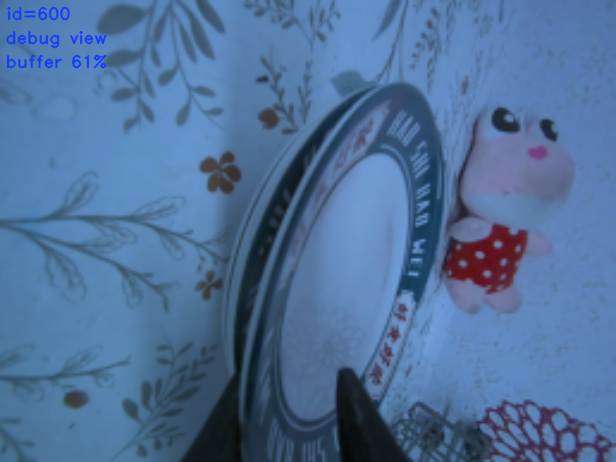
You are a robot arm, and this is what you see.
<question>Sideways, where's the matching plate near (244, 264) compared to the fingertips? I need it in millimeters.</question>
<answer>Left by 16 mm.</answer>
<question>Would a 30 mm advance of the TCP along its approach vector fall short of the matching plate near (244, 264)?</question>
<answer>No.</answer>
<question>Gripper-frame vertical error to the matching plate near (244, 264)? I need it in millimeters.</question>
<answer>Up by 38 mm.</answer>
